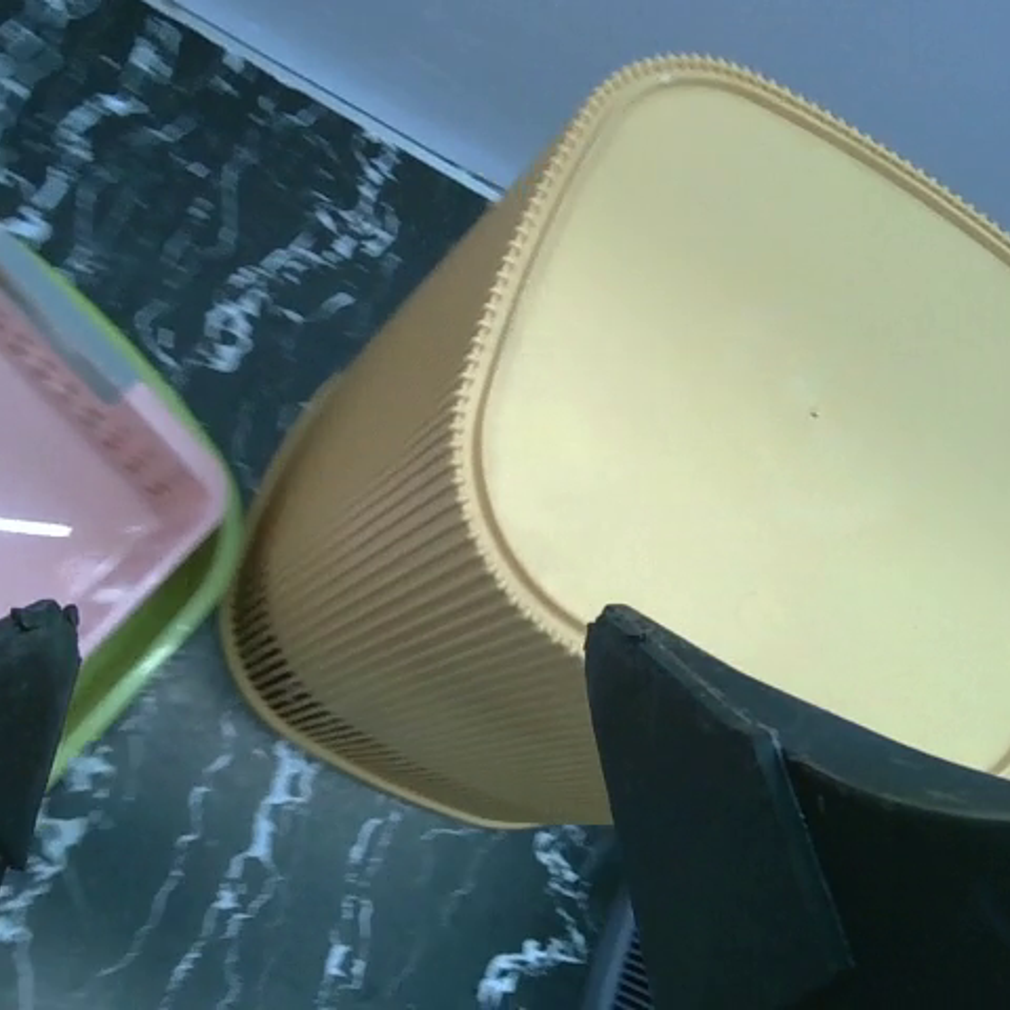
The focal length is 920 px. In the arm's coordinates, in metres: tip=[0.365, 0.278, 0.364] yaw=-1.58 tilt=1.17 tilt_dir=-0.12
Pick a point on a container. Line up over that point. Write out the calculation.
Container: at (720, 405)
Spot straight below the gripper: (183, 729)
Error right in the image ~ 0.123 m
Error up in the image ~ 0.072 m
Image right, in the arm's axes = (cos(yaw), sin(yaw)) = (cos(-1.58), sin(-1.58)) = (-0.009, -1.000)
Image up, in the arm's axes = (-sin(yaw), cos(yaw)) = (1.000, -0.009)
Move = error right * image right + error up * image up = 0.123 * (-0.009, -1.000) + 0.072 * (1.000, -0.009) = (0.071, -0.124) m
Target = tip + move = (0.365, 0.278) + (0.071, -0.124) = (0.436, 0.154) m
Length of the move = sqrt(0.071**2 + (-0.124)**2) = 0.143 m
Already lined up (within 0.02 m)? 0.143 >= 0.02, so no
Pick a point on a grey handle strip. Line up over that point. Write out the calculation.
Grey handle strip: at (70, 327)
Spot straight below the gripper: (183, 729)
Error right in the image ~ -0.060 m
Error up in the image ~ 0.149 m
Image right, in the arm's axes = (cos(yaw), sin(yaw)) = (cos(-1.58), sin(-1.58)) = (-0.009, -1.000)
Image up, in the arm's axes = (-sin(yaw), cos(yaw)) = (1.000, -0.009)
Move = error right * image right + error up * image up = -0.060 * (-0.009, -1.000) + 0.149 * (1.000, -0.009) = (0.150, 0.059) m
Target = tip + move = (0.365, 0.278) + (0.150, 0.059) = (0.515, 0.337) m
Length of the move = sqrt(0.150**2 + 0.059**2) = 0.161 m
Already lined up (within 0.02 m)? 0.161 >= 0.02, so no
